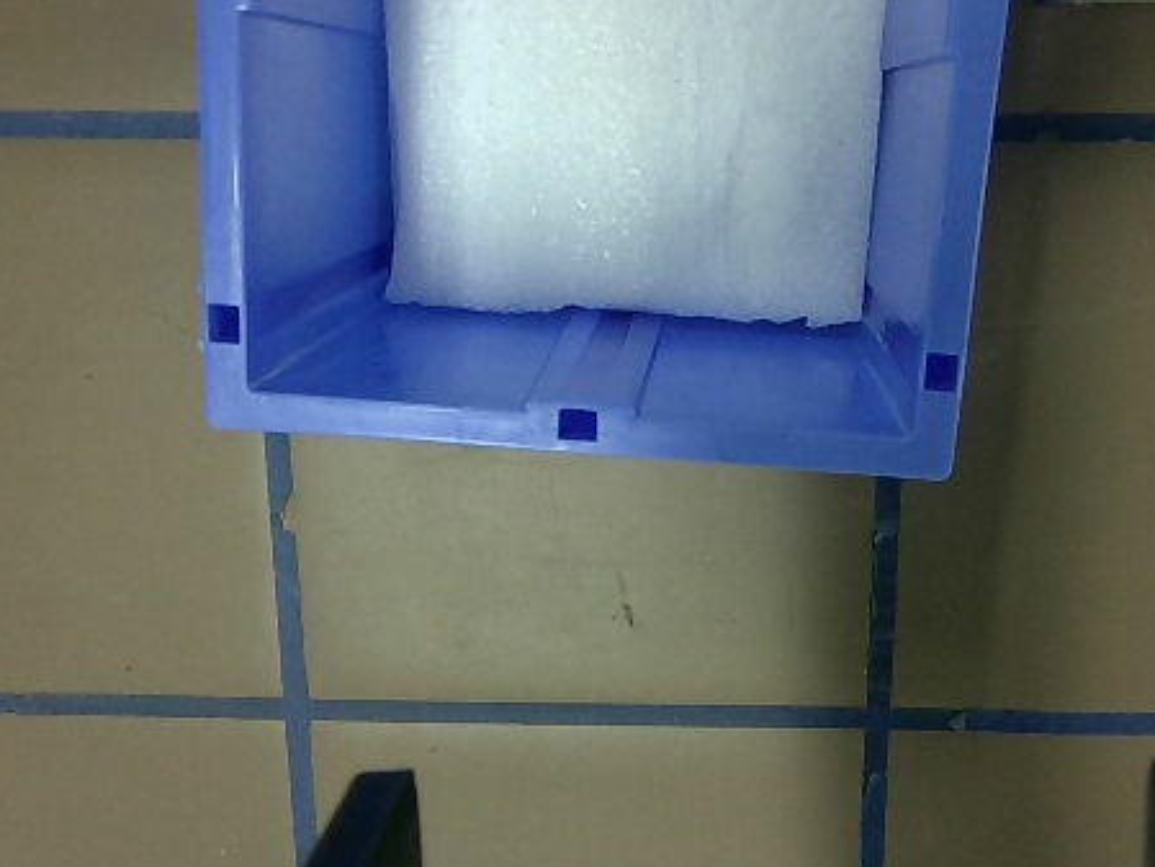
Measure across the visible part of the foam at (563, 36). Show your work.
Actual size ~ 15.9 cm
Edge pixels: (389, 36), (878, 36)
Apparent size = 878 - 389 = 489 px
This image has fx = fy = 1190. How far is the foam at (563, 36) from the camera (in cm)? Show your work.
Depth = focal length * actual size / apparent size = 1190 * 15.9 / 489 = 38.7 cm
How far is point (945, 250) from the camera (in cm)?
30.6
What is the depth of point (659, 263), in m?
0.407
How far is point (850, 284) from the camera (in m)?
0.408
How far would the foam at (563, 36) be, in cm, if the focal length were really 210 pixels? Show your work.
Depth = focal length * actual size / apparent size = 210 * 15.9 / 489 = 6.8 cm
